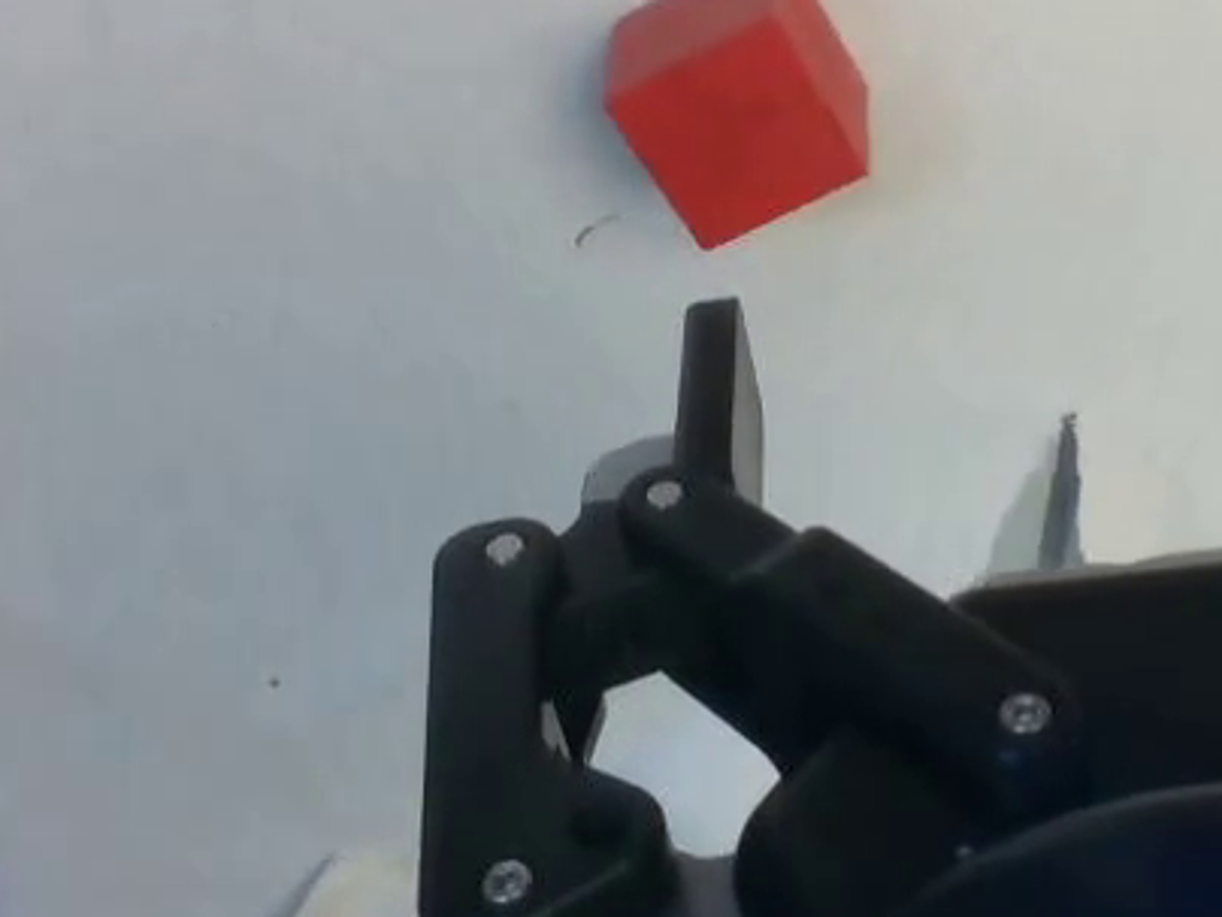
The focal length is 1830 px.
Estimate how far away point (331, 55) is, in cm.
49.7
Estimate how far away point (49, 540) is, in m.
0.60
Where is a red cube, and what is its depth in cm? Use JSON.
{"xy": [736, 95], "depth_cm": 44.8}
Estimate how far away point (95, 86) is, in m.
0.50
